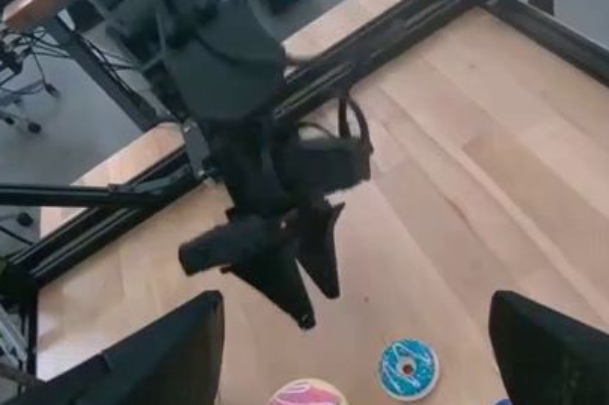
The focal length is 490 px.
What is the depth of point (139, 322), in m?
0.573
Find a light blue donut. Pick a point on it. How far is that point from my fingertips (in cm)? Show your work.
Where the fingertips would meet: at (367, 319), depth ≈ 10.9 cm
Light blue donut: at (407, 354), depth ≈ 40.2 cm
Forward = object depth - fingertip depth = 40.2 - 10.9 = 29.3 cm
Right of the fingertips ≈ 6.2 cm
Down from the fingertips ≈ 7.9 cm
Straight-line distance = √(forward² + right² + down²) = √(29.3² + 6.2² + 7.9²) = 31.0 cm
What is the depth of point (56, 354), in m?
0.607
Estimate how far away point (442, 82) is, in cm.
58.0
